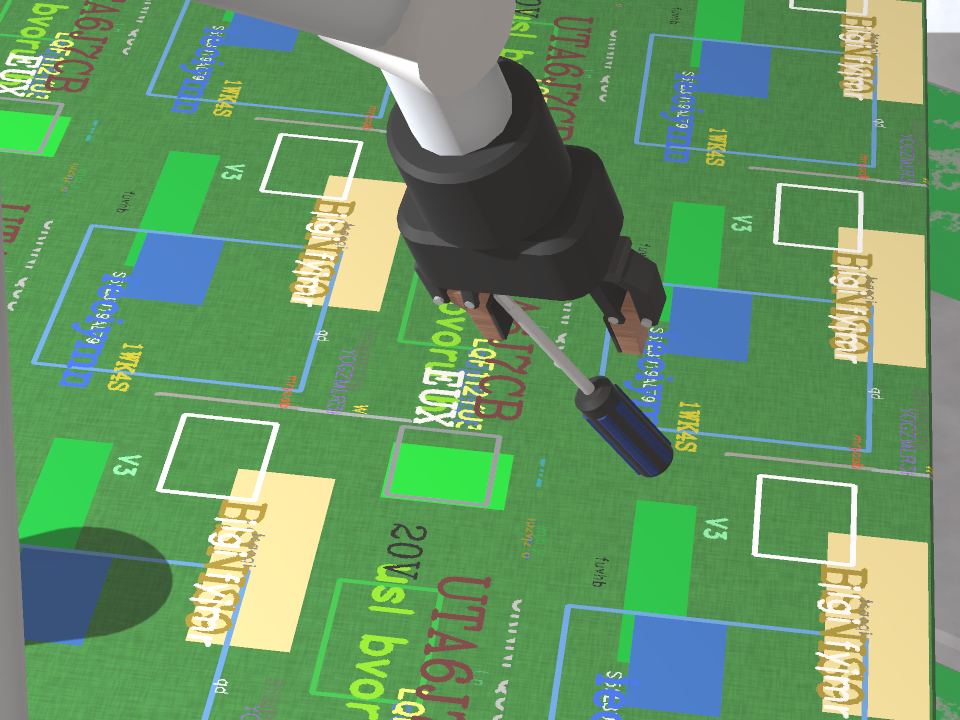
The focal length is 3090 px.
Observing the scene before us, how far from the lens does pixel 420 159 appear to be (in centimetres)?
122.5

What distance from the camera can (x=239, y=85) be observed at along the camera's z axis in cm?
199.0

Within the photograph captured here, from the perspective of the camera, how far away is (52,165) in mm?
1895

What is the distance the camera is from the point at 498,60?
1242 millimetres

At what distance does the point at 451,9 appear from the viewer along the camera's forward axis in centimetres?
114.9

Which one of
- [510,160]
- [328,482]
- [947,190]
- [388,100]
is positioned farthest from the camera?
[947,190]

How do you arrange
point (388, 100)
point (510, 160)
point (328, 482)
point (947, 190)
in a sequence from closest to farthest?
1. point (510, 160)
2. point (328, 482)
3. point (388, 100)
4. point (947, 190)

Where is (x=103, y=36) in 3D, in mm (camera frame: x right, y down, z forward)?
(-248, -213, 2037)

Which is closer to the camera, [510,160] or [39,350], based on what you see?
[510,160]

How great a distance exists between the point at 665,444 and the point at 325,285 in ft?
1.379

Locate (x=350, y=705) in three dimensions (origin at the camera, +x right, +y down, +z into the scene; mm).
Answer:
(-62, 166, 1485)

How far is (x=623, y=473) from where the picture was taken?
5.431ft

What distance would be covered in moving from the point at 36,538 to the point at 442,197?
1.450 feet

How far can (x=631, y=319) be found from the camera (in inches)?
51.86

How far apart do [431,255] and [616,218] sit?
78 mm

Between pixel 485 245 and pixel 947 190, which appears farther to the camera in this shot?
pixel 947 190

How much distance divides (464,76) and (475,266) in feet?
0.407

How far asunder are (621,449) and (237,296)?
1.407 ft

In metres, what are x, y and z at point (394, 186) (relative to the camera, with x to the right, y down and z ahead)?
(-0.052, -0.106, 1.894)

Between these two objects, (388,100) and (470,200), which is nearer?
(470,200)

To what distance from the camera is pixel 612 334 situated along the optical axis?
1.333 metres

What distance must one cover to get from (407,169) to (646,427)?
0.237 metres

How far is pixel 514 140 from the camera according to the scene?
3.991 ft
